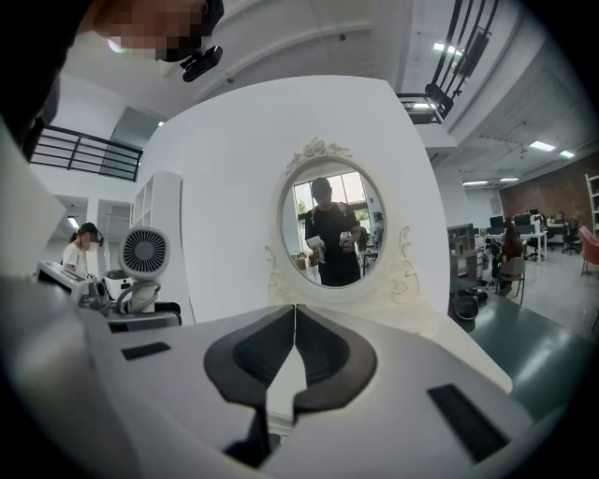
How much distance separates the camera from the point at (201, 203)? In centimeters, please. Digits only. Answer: 85.7
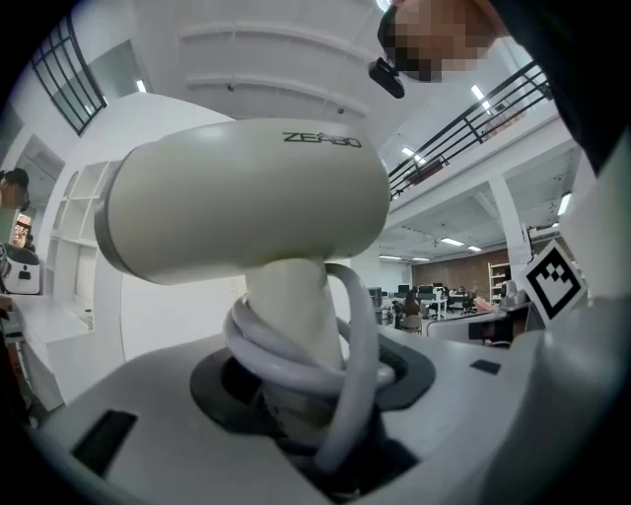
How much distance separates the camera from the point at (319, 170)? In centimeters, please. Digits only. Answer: 6.9
